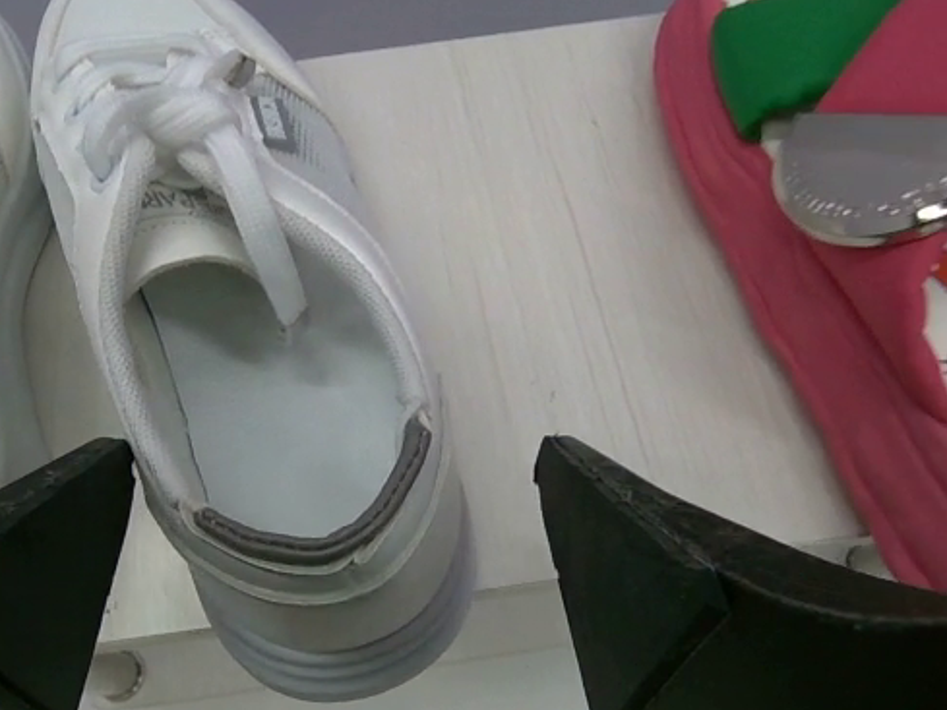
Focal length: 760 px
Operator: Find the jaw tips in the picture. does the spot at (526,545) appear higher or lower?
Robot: lower
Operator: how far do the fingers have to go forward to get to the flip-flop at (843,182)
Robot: 0.062m
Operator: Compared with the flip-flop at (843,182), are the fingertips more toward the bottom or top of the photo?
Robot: bottom
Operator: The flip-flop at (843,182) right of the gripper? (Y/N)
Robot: Y
